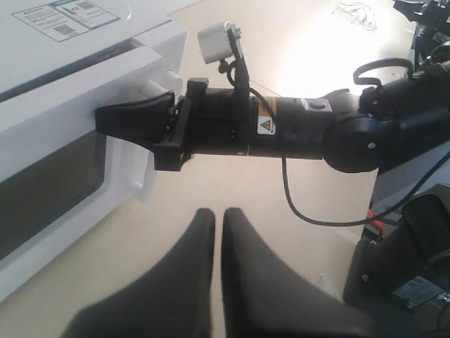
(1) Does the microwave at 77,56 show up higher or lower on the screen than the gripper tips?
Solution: higher
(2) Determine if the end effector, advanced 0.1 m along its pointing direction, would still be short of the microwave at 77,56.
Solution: yes
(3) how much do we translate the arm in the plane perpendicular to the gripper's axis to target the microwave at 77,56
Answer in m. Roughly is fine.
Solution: left by 0.14 m / up by 0.04 m
